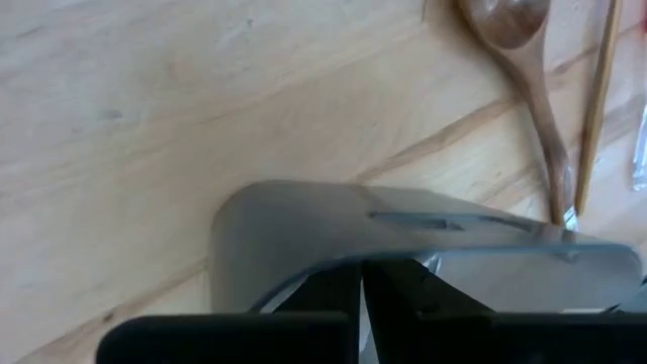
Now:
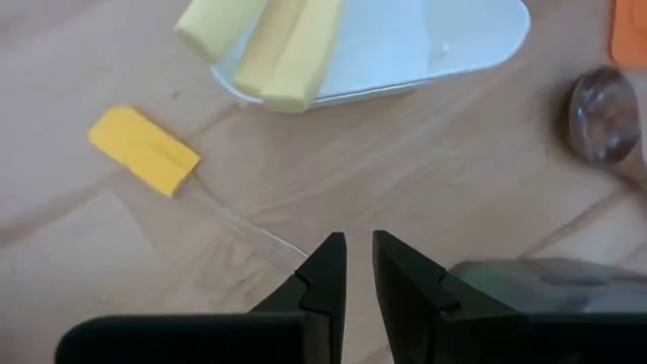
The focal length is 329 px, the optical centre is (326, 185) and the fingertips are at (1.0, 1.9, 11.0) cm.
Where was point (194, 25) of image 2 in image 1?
out of view
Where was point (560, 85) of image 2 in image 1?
out of view
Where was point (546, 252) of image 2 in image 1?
[396, 175]
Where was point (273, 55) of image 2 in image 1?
out of view
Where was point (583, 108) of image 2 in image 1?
out of view
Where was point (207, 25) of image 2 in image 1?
out of view
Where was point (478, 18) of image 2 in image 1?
out of view
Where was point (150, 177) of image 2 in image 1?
out of view
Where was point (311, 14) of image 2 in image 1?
out of view
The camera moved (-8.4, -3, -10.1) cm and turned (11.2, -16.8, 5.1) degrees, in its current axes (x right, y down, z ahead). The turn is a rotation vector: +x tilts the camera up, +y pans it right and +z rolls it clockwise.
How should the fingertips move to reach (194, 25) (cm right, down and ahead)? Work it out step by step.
In image 1: out of view, so can't triangulate
Estimated depth ≈ 11.2 cm
Right of the camera = (x - centre x) * depth / focal length = (194 - 326) * 11.2 / 329 = -4.5 cm
Down from the camera = (y - centre y) * depth / focal length = (25 - 185) * 11.2 / 329 = -5.4 cm
Offset = (right, down, depth) - fingertips = (-4.5, -5.4, 11.2) - (1.0, 1.9, 11.0) = (-5.5, -7.3, 0.2) cm
Would closing now pinch that exact spot? no
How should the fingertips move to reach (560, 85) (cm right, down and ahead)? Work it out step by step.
In image 1: out of view, so can't triangulate
Estimated depth ≈ 23.2 cm
Right of the camera ≈ 16.8 cm
Down from the camera ≈ -7.2 cm
Offset = (right, down, depth) - fingertips = (16.8, -7.2, 23.2) - (1.0, 1.9, 11.0) = (15.8, -9.1, 12.2) cm
Would closing now pinch that exact spot? no
